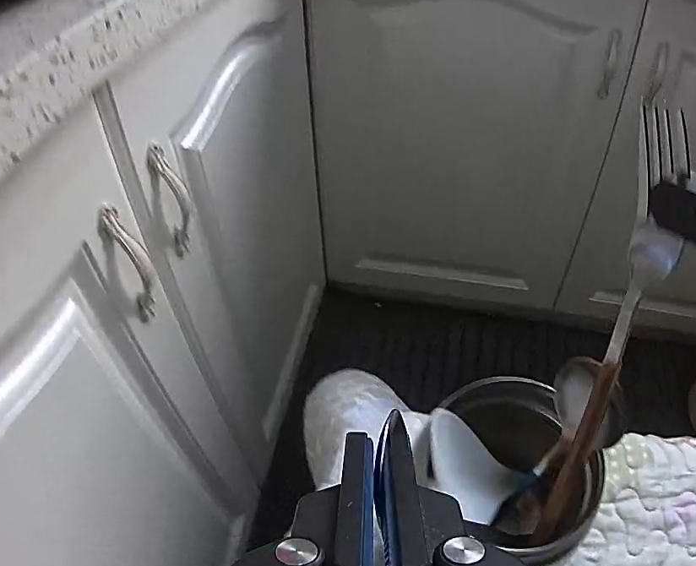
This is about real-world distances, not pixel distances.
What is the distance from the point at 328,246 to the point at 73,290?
71.4 centimetres

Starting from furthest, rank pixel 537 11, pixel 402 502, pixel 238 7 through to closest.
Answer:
pixel 537 11
pixel 238 7
pixel 402 502

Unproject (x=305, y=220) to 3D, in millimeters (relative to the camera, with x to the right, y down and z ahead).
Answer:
(-69, -102, 839)

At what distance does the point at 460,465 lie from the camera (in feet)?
0.672

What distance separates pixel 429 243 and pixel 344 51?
0.385m

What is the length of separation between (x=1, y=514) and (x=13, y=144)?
0.654 ft

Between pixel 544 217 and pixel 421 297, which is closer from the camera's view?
pixel 544 217

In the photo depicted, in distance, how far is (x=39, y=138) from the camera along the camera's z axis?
241 mm

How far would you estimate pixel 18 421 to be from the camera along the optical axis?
247 mm

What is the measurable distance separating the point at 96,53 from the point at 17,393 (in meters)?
0.195

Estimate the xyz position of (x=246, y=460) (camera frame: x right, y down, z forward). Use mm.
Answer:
(-143, 243, 680)

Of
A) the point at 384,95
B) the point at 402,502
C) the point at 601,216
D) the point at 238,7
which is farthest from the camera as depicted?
the point at 601,216

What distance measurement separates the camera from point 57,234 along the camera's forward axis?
273 mm

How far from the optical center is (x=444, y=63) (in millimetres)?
675

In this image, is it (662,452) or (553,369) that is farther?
(553,369)

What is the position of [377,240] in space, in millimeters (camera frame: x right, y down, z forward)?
(53, -79, 957)

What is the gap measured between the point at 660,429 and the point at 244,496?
30.43 inches

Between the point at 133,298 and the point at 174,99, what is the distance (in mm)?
160

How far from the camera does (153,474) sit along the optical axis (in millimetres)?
416

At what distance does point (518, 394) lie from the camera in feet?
0.727

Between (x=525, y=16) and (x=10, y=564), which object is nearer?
(x=10, y=564)

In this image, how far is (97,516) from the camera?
32.6 centimetres

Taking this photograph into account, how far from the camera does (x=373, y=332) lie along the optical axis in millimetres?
1020
